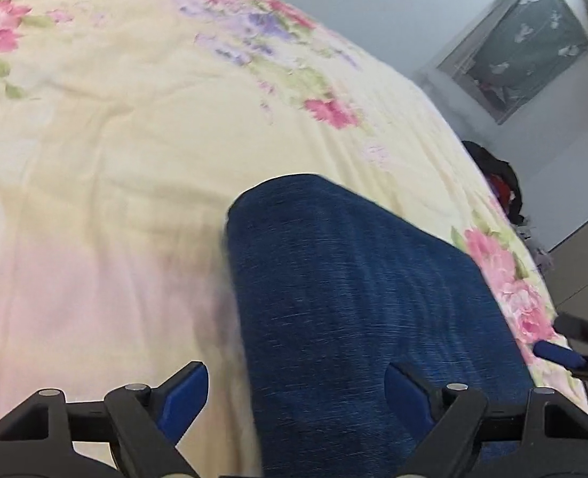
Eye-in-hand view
* **the spot at pixel (443, 377) or the spot at pixel (275, 456) farther away:** The spot at pixel (443, 377).
* **sensor-to-spot at pixel (443, 424) distance:** 77 mm.
* **the spot at pixel (31, 347) distance to camera:** 151 mm.
